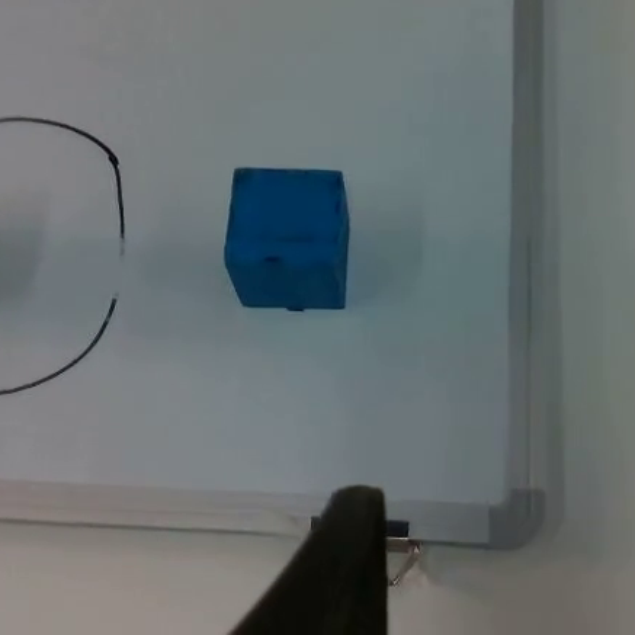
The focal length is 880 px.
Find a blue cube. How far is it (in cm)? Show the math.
Location: (286, 243)
Endpoints: (285, 308), (288, 170)
Apparent size = sqrt((288 - 285)**2 + (308 - 170)**2) = 138 px
True size ~ 6.6 cm
Distance = focal length * true size / apparent size = 880 * 6.6 / 138 = 42.1 cm
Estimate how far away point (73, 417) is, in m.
0.407
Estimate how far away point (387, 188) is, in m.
0.458
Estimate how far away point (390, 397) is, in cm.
40.8
